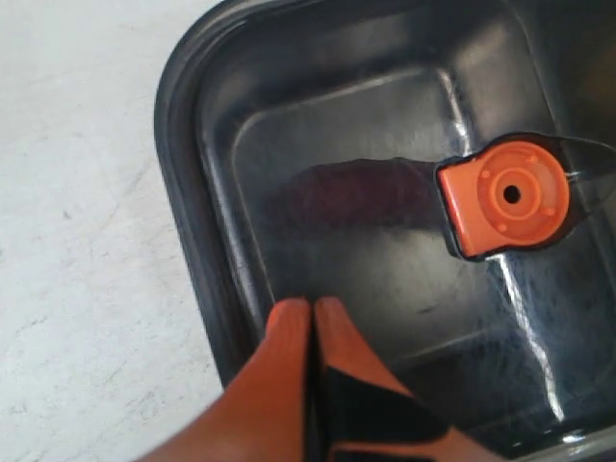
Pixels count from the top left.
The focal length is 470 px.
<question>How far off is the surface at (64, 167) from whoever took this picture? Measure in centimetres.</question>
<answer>about 18.8 cm</answer>
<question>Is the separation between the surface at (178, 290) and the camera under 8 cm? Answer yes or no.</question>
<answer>no</answer>
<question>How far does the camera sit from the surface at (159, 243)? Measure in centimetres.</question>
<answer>about 19.0 cm</answer>
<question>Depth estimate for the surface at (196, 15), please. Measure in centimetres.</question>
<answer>about 19.7 cm</answer>
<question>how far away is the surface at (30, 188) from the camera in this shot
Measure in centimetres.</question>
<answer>about 18.6 cm</answer>
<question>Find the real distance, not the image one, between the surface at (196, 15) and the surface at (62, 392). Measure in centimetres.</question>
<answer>about 15.8 cm</answer>
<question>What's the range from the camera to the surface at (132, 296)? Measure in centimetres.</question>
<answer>about 18.7 cm</answer>
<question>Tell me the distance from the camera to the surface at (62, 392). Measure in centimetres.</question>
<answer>about 18.3 cm</answer>
